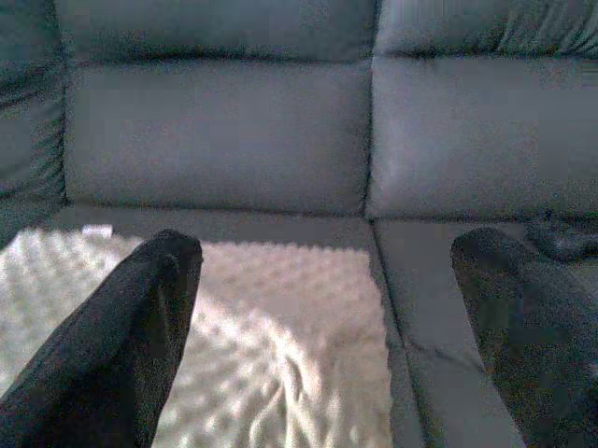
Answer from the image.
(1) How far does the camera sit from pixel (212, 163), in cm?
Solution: That's 60.2 cm.
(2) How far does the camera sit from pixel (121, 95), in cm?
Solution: That's 61.5 cm.
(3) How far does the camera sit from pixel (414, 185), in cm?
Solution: That's 59.4 cm.
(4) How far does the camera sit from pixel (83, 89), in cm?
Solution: That's 62.9 cm.
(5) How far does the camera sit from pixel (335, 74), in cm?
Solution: That's 59.7 cm.
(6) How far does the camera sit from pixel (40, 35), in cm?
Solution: That's 61.0 cm.
